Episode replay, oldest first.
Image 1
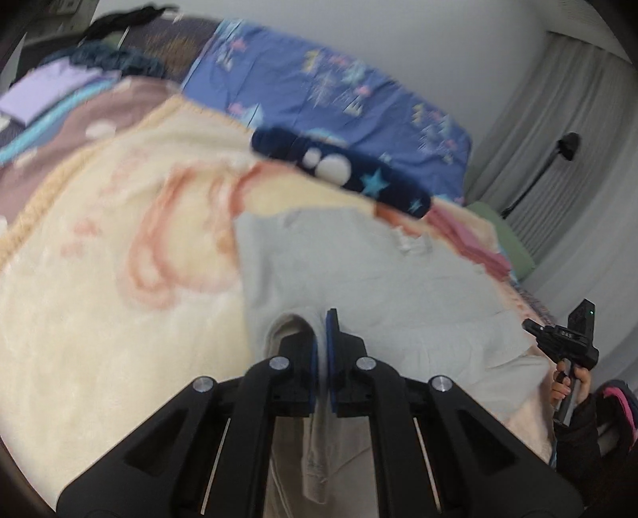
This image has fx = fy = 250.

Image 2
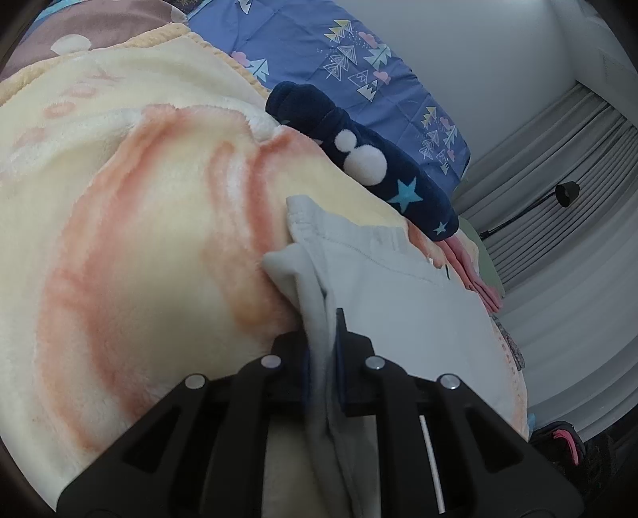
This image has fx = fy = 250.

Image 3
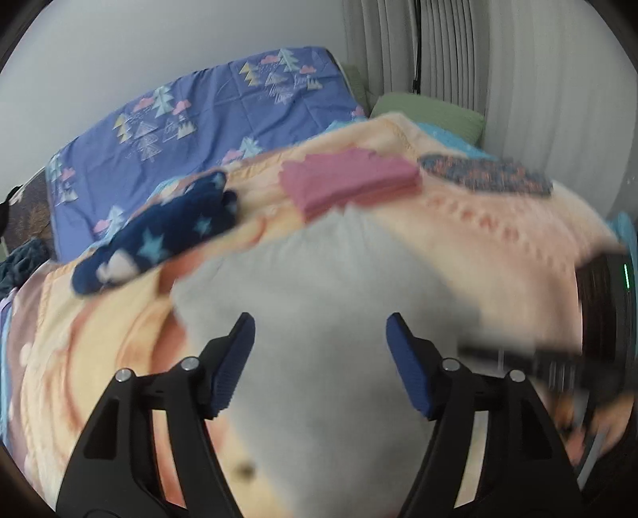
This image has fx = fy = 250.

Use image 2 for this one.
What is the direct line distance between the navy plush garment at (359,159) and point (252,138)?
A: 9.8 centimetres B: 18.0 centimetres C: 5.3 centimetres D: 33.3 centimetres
B
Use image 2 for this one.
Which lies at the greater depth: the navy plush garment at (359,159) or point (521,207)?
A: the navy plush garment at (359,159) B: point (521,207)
B
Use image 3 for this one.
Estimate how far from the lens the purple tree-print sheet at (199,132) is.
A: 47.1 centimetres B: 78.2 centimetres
B
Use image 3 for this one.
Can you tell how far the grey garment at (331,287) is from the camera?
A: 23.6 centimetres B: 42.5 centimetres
A
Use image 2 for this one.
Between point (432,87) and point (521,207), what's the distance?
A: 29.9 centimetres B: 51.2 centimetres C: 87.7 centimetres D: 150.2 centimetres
C
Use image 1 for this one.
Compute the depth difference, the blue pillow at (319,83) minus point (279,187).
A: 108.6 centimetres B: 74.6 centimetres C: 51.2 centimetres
C
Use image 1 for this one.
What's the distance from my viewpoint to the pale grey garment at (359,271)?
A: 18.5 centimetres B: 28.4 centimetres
B
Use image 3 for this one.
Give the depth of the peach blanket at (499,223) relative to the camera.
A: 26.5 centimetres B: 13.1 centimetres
A
